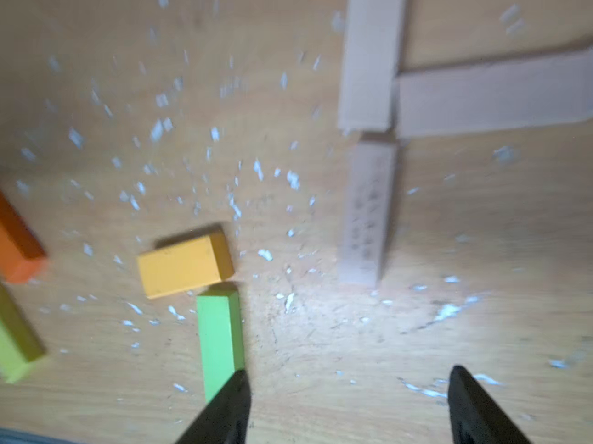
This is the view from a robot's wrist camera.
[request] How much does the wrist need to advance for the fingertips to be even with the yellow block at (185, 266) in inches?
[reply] 3.9
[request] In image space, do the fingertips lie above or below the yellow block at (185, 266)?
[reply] below
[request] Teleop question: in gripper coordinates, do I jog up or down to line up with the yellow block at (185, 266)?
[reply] down
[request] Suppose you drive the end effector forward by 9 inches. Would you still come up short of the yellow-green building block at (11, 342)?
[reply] nope
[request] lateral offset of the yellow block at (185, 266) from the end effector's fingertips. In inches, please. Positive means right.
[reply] -4.0
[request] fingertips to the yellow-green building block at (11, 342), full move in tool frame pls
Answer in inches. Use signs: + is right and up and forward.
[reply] (-10.3, -4.2, 4.3)
